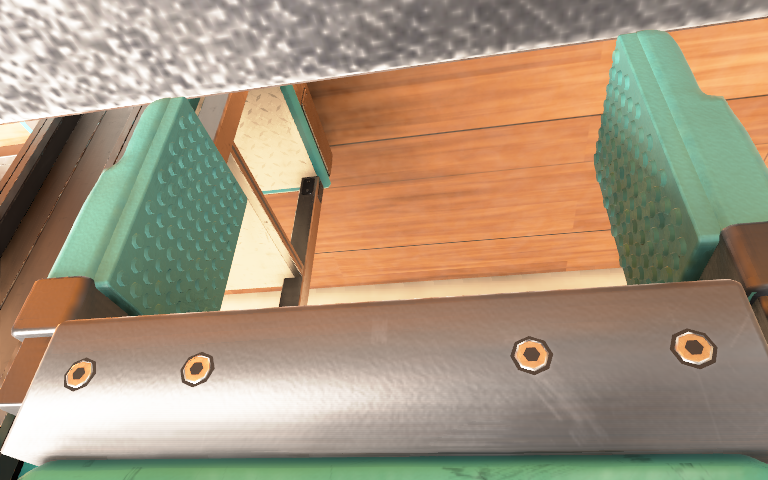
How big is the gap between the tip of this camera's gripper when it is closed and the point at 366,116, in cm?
104.6

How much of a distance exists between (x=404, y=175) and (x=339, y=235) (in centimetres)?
31.3

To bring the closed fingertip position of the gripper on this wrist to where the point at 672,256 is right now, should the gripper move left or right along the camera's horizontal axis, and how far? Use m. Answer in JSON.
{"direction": "right", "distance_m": 0.042}

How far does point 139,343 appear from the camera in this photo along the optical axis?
7.4 centimetres

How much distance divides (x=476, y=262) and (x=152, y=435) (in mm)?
1554

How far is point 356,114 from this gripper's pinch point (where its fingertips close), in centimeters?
104.5

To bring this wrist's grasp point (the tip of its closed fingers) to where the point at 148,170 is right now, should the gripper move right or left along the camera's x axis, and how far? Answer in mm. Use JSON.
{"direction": "left", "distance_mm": 53}

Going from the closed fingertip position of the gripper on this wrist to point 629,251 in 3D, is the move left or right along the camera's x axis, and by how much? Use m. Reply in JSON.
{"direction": "right", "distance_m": 0.048}

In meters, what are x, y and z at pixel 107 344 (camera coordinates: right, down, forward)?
(-0.040, 0.015, 0.075)

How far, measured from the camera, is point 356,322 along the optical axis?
0.227 feet

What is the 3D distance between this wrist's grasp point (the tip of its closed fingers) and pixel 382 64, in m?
0.074

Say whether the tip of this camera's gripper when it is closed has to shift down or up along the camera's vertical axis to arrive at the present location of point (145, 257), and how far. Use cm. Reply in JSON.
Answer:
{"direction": "down", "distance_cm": 3.0}

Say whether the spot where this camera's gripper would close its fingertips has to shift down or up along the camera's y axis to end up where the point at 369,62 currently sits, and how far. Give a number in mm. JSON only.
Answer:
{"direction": "up", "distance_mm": 38}

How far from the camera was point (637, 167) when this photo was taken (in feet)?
0.327

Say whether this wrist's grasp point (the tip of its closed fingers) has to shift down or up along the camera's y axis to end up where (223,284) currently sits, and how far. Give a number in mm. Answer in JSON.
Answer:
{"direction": "down", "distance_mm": 38}

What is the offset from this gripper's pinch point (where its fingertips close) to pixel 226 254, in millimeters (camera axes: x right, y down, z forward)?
(-44, 31, 5)

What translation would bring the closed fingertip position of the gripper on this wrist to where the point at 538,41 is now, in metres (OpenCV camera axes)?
(0.050, -0.042, 0.053)

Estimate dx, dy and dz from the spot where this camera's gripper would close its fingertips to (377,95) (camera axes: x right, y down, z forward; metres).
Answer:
(-0.018, -0.278, 0.970)

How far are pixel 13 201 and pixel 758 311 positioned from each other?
0.736m

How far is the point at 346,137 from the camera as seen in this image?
119.7 centimetres
